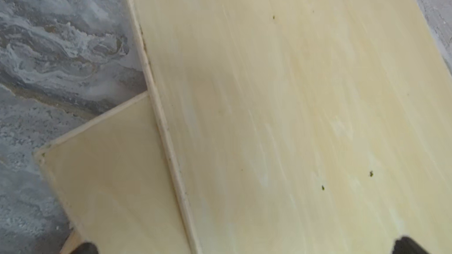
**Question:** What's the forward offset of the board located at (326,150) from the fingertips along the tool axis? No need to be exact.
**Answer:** ~103 mm.

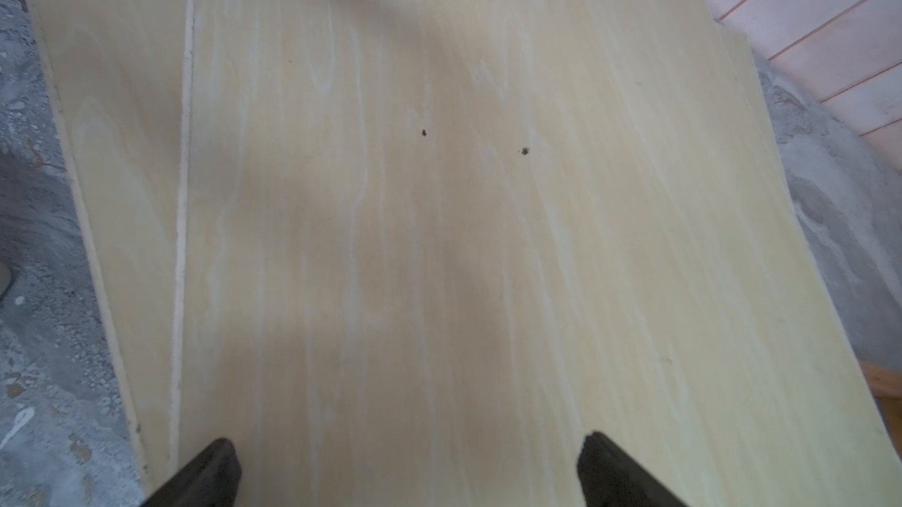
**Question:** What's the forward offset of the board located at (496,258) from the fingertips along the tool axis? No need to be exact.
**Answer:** ~65 mm.

